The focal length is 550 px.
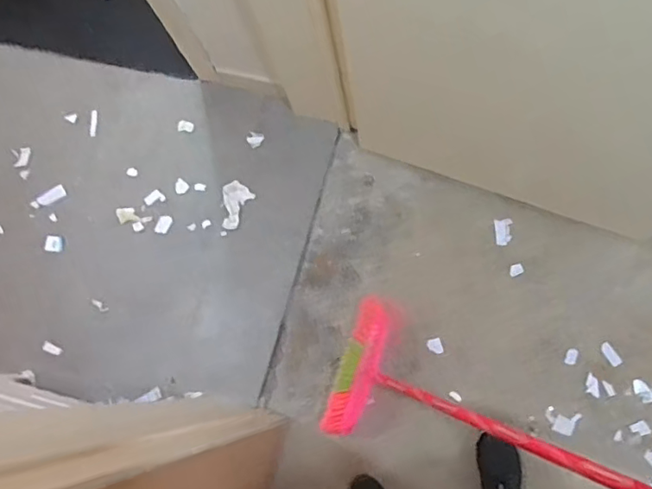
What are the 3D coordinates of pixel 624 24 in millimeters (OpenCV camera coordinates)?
(612, -451, 1088)

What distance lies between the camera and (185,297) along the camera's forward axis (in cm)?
150.8

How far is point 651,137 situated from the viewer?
1208 mm

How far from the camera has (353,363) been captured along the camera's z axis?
4.275 ft

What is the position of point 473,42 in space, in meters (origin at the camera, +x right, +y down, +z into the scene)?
(0.355, -0.485, 1.304)

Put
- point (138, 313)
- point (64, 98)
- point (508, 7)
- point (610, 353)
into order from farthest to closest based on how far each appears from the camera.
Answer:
point (64, 98) > point (138, 313) > point (610, 353) > point (508, 7)

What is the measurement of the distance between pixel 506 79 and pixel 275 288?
0.789 m

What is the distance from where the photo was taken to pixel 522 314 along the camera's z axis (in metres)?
1.387

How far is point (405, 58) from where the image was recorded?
140.2 centimetres

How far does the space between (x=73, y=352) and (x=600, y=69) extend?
4.848 ft

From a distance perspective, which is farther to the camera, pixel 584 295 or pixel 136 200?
pixel 136 200

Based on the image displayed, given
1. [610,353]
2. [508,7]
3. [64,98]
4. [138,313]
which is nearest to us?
[508,7]

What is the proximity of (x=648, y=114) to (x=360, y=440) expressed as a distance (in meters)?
1.014

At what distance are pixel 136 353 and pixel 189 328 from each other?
0.157 metres

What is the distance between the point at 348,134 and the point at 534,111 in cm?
50.4

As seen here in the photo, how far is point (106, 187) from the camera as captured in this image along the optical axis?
5.271 ft

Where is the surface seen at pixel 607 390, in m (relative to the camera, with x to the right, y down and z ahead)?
(0.703, 0.364, 1.331)

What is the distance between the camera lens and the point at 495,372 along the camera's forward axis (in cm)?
136.6

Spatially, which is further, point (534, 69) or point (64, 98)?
point (64, 98)

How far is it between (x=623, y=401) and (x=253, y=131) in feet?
3.962

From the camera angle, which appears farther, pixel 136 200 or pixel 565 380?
pixel 136 200

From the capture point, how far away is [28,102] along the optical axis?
5.534 ft

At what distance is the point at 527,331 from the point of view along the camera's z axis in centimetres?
138.0
